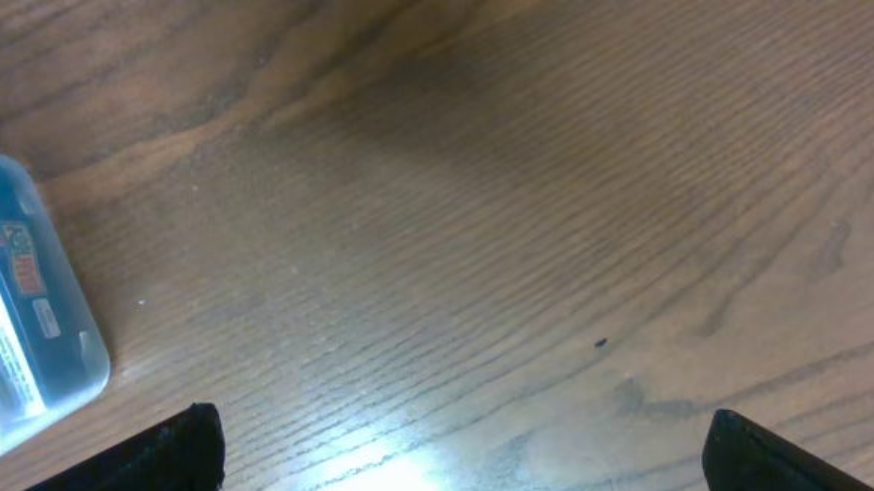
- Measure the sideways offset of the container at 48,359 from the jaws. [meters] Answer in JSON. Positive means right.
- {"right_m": -0.160}
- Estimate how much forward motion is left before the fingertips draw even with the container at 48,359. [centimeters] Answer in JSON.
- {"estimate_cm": 8.2}
